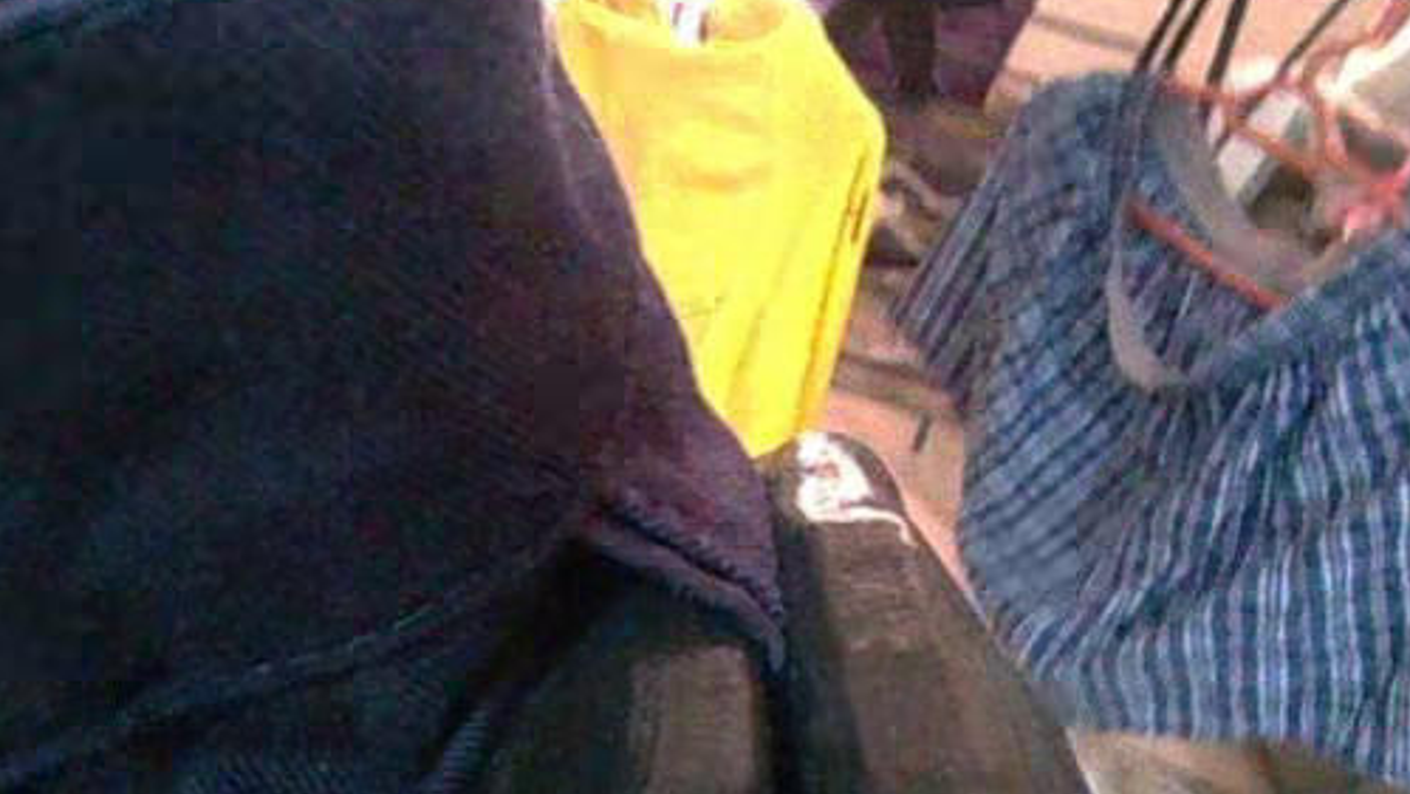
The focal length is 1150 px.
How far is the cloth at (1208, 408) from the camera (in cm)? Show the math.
Real span ≈ 30.2 cm
Edge pixels: (1124, 726), (1256, 232)
Span in pixels = sqrt((1256 - 1124)^2 + (726 - 232)^2) = 511 px
Depth = focal length * real span / span in pixels = 1150 * 30.2 / 511 = 68.0 cm
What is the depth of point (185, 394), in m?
0.062
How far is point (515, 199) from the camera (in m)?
0.064
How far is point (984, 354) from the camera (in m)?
0.756
